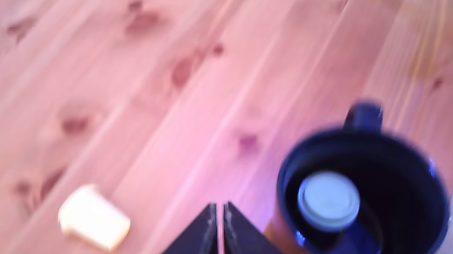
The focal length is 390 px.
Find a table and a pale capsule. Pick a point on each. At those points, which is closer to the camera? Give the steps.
Table: pixel (184, 20), depth ~ 39.5 cm
Pale capsule: pixel (328, 200), depth ~ 24.1 cm
Compare the depths: 24.1 < 39.5
Closer to the camera: pale capsule
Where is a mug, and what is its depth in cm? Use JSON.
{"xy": [423, 176], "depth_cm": 20.7}
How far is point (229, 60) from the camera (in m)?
0.365
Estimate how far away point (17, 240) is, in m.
0.304
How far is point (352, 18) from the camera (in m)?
0.373
